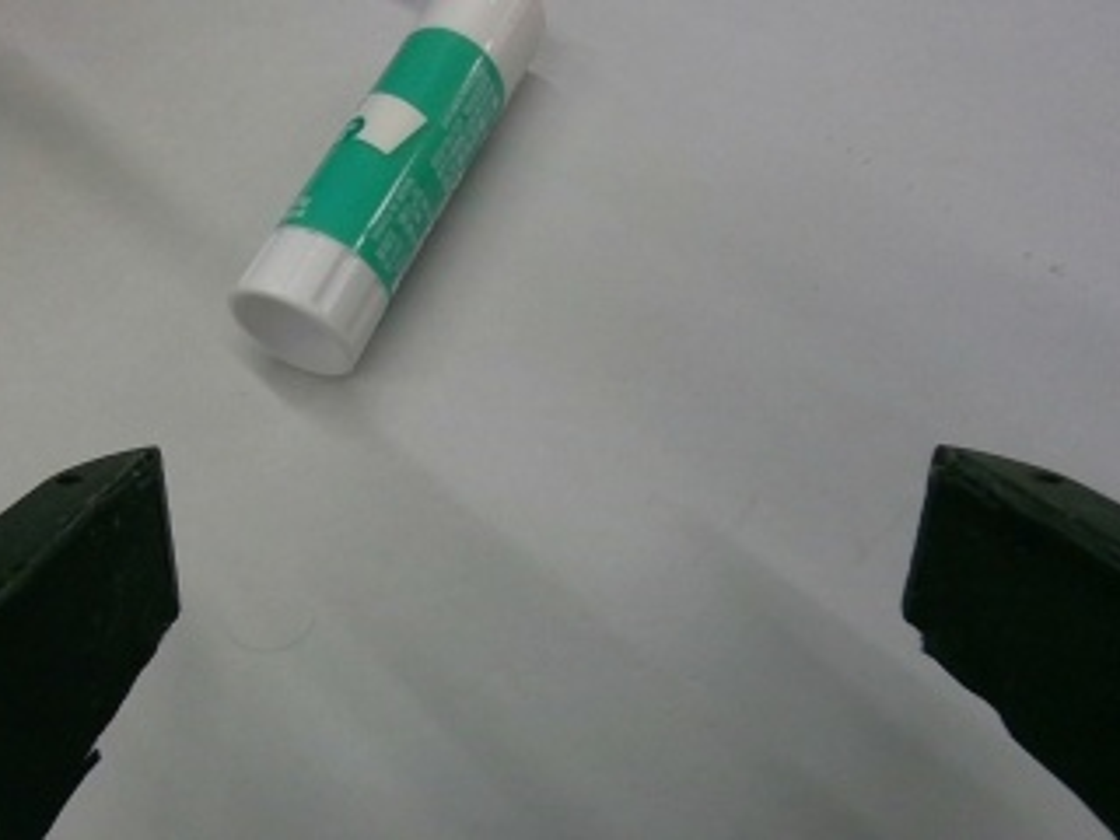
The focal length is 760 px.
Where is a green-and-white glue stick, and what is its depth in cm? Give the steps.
Position in the image: (404, 173)
Endpoints: (341, 141), (447, 202)
Size in the image = sqrt((447 - 341)^2 + (202 - 141)^2) = 122 px
Real size: about 2.3 cm
Depth = focal length * real size / size in the image = 760 * 2.3 / 122 = 14.3 cm
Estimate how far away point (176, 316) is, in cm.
15.6
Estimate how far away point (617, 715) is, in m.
0.115
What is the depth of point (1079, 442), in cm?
13.0
